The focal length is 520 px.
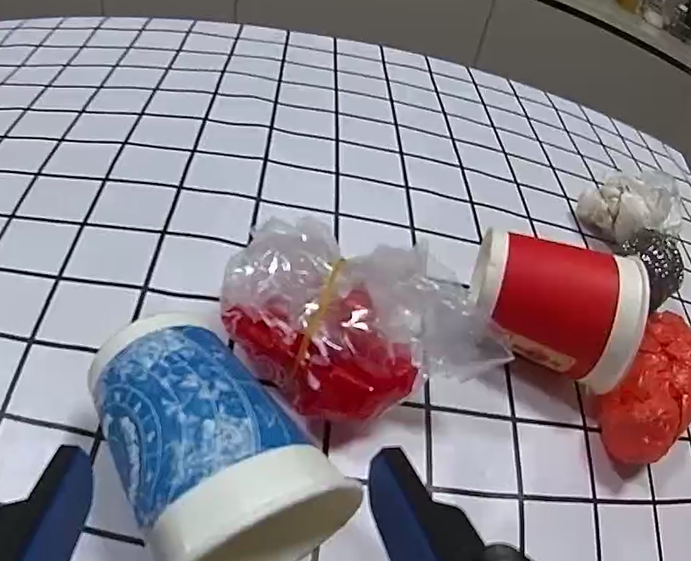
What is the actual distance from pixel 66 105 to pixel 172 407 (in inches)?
11.44

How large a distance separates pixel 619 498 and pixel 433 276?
0.149 metres

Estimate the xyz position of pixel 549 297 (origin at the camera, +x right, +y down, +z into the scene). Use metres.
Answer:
(0.093, 0.006, 0.220)

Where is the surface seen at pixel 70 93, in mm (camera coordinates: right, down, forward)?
(-199, -148, 331)

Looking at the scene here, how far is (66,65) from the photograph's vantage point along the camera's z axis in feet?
1.176

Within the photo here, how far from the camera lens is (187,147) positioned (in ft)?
1.006

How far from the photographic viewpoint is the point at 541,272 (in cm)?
22.2

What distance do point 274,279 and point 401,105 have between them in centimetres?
26.2

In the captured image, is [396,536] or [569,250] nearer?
[396,536]

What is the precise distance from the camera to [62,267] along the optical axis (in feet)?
0.742

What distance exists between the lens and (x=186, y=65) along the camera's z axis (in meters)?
0.381

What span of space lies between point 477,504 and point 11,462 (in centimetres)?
19.2

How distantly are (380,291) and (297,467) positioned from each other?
0.282 feet

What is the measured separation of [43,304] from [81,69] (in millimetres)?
247

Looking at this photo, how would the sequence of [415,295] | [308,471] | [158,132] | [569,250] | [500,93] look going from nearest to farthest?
[308,471]
[415,295]
[569,250]
[158,132]
[500,93]

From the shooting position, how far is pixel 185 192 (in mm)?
279

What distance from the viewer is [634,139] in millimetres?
507

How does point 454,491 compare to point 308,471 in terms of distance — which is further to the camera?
point 454,491

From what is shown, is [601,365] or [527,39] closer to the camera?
[601,365]

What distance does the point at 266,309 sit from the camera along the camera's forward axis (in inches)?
7.44

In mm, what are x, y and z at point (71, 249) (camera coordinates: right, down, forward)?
(-138, -18, 235)

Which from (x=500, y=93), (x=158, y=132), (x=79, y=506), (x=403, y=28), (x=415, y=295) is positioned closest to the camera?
(x=79, y=506)

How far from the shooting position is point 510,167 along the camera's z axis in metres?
0.379
